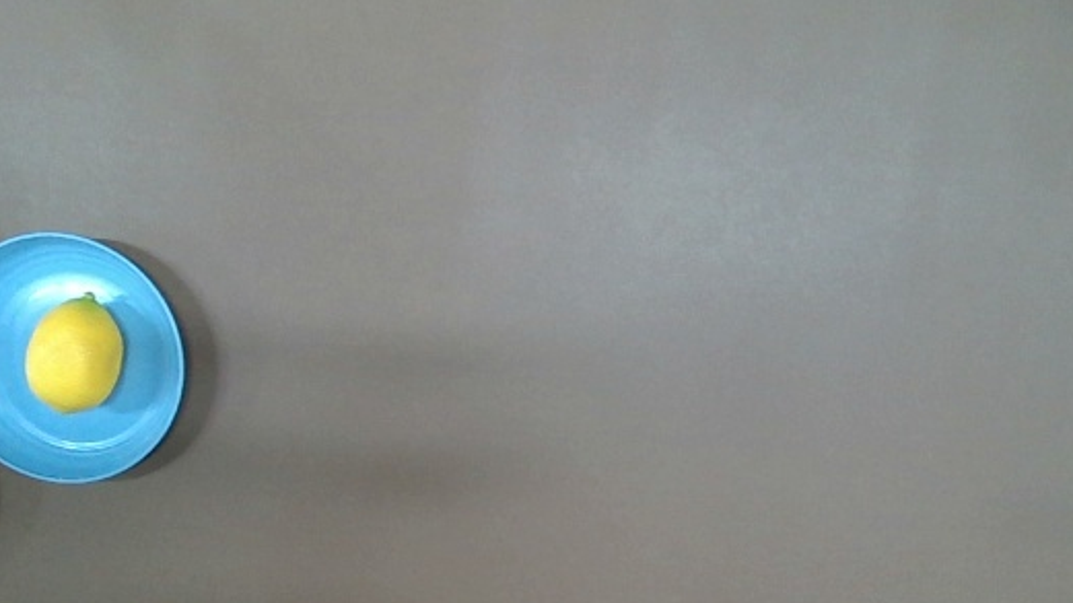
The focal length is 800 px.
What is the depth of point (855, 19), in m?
0.59
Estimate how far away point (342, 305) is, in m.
0.64
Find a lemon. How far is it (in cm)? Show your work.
Position in the image: (77, 346)
Edge pixels: (37, 395), (112, 319)
Span in the image = √((112 - 37)² + (395 - 319)²) = 107 px
Physical span ≈ 7.8 cm
Depth = focal length × physical span / span in the image = 800 × 7.8 / 107 = 58.3 cm
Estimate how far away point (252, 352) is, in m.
0.64
